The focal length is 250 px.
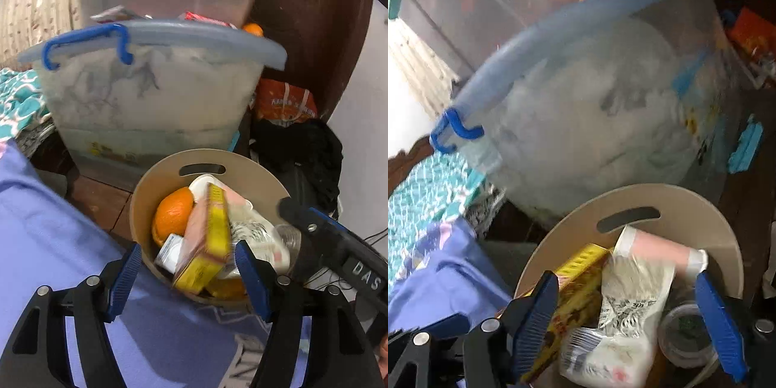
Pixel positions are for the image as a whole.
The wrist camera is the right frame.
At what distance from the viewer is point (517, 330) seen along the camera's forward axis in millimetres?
75

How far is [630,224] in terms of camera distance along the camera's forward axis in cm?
27.8

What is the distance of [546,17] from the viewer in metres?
0.145

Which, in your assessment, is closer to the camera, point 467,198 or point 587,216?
point 587,216

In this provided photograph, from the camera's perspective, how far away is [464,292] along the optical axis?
11.01 inches

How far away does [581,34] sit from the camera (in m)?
0.153

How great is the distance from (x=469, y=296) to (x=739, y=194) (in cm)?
47.2

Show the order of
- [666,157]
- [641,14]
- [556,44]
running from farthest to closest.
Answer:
[666,157], [641,14], [556,44]

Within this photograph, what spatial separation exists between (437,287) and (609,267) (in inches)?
11.98

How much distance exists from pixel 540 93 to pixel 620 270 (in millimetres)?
159

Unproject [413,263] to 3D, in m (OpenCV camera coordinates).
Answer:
(-0.430, 0.157, 0.514)

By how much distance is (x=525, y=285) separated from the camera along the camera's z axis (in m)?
0.253

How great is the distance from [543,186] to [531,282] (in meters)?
0.137

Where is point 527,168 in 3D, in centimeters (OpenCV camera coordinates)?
(-7.2, -3.4, 32.8)

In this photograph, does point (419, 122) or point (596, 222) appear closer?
point (596, 222)

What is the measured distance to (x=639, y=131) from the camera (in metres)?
0.233

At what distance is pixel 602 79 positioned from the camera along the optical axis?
19.3 cm
